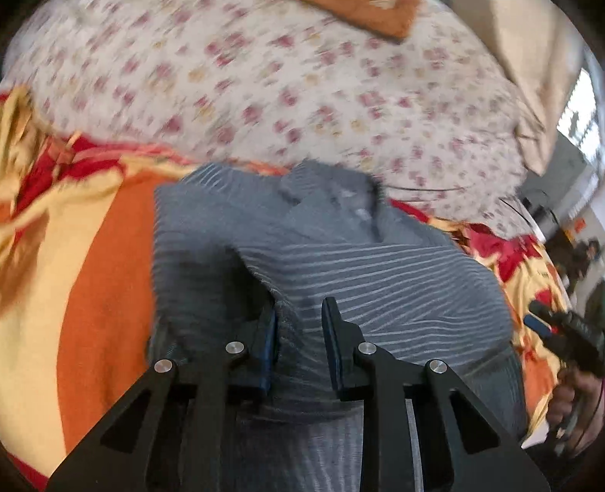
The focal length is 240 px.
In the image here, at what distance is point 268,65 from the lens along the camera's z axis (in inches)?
10.65

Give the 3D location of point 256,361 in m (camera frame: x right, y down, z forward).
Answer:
(-0.016, 0.041, 0.076)

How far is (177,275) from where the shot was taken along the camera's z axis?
12.9 cm

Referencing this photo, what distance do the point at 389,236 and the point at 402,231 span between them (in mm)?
42

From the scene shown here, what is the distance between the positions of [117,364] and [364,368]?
134 mm

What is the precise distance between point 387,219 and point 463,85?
16.77 inches

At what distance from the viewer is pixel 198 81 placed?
9.75 inches

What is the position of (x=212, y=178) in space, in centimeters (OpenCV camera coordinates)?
(-8.4, -6.3, 20.4)

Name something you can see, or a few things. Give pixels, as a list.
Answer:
- grey striped shirt (363, 273)

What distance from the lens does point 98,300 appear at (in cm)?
11.2

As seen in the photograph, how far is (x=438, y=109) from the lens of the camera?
1.289 feet

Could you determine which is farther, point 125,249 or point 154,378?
point 125,249

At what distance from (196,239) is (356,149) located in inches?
11.69

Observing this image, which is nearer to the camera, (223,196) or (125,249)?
(125,249)

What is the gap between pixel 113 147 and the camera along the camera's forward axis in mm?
232

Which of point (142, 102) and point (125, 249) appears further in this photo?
point (142, 102)

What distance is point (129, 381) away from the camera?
0.298 ft

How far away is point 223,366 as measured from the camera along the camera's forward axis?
70 millimetres
